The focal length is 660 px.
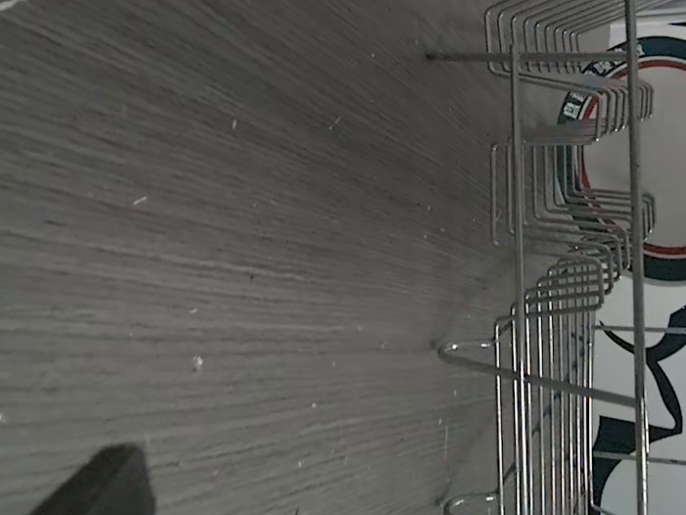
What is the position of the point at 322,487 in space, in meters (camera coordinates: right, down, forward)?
(-0.005, 0.082, 0.289)

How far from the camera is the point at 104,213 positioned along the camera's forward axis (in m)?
0.19

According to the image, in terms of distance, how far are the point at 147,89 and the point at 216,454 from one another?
0.11m

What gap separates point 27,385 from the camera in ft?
0.58

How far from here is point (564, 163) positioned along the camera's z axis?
55.1cm

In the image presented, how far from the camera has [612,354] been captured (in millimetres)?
761

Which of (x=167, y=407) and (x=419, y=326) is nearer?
(x=167, y=407)

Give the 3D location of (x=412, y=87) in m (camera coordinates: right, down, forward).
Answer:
(0.036, -0.082, 0.326)

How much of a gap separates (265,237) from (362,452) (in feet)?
0.39

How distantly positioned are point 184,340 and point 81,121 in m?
0.07

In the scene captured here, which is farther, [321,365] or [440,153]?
[440,153]

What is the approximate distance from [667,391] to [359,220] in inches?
22.69

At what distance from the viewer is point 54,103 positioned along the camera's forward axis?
0.17 meters

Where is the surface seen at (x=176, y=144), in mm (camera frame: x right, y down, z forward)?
(-49, -33, 204)

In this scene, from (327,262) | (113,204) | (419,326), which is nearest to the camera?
(113,204)

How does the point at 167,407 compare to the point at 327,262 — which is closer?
the point at 167,407

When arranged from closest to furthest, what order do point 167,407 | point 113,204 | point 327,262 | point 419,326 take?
point 113,204 < point 167,407 < point 327,262 < point 419,326

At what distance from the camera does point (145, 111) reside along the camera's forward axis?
0.634 ft

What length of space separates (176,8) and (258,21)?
0.04m

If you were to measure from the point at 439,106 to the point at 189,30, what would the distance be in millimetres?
181

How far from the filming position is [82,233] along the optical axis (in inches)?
7.19

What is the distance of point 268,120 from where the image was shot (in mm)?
237

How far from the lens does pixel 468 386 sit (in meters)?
0.41
